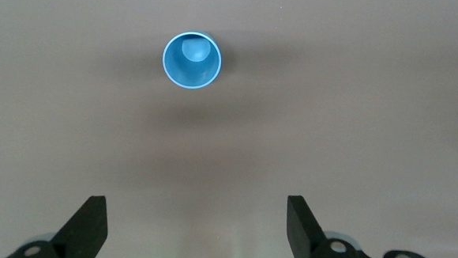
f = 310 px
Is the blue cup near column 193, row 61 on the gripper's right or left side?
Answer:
Hmm, left.
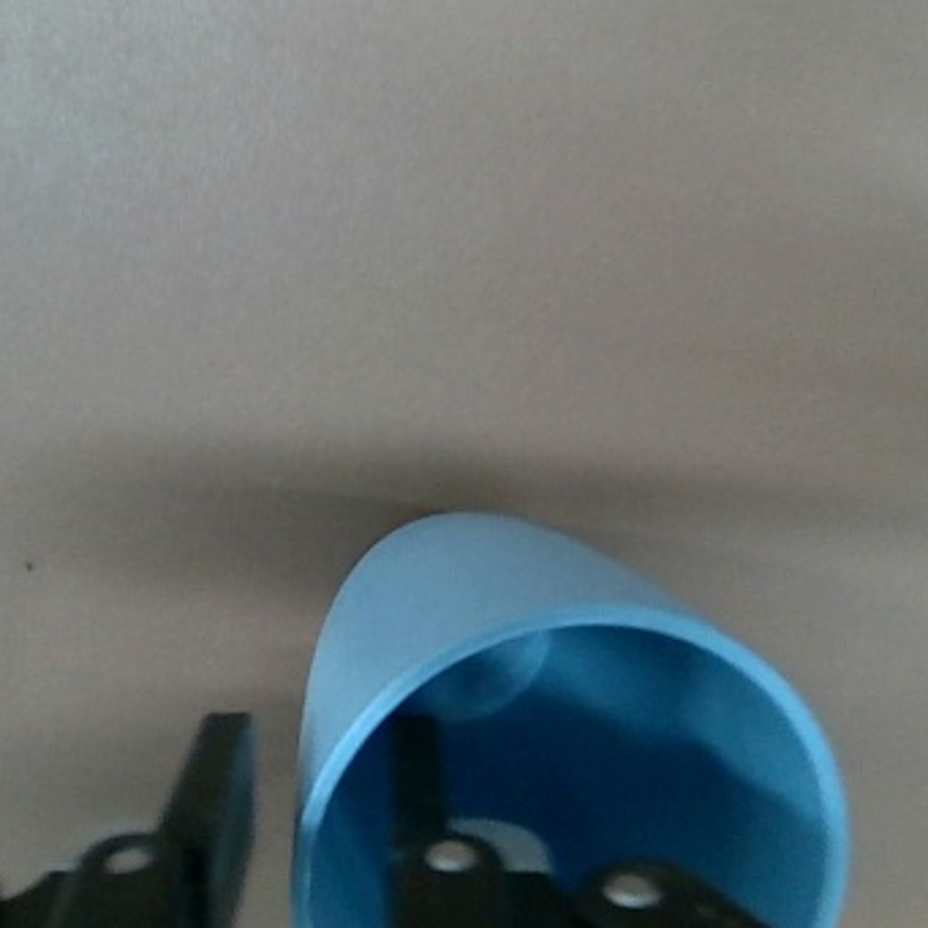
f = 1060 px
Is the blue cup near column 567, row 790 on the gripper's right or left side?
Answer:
Hmm, right.
